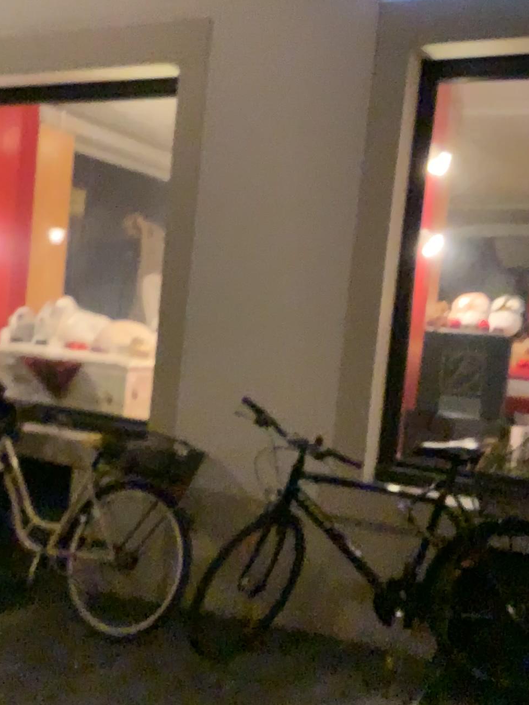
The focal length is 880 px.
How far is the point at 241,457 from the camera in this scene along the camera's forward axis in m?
4.16

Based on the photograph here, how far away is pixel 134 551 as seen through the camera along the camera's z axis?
4375mm

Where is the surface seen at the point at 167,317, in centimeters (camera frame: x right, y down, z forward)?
(-48, -17, 435)

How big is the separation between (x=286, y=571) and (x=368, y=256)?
1.46 metres

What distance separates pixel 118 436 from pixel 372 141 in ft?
6.20

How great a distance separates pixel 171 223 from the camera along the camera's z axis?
171 inches

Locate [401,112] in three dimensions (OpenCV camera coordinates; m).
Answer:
(0.59, -1.03, 3.86)

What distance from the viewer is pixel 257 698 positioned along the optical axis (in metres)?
3.36

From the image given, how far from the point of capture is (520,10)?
3.69m

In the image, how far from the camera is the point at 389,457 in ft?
12.4

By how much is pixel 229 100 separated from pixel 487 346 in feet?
5.53

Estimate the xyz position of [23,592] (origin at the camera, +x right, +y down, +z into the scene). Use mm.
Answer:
(-1272, 1272, 4572)

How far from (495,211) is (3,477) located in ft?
8.98

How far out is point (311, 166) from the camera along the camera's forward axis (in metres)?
4.07

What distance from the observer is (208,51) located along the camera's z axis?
170 inches

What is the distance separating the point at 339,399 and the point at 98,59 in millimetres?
2200

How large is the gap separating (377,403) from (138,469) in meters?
1.16

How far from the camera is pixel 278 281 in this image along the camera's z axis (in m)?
4.13
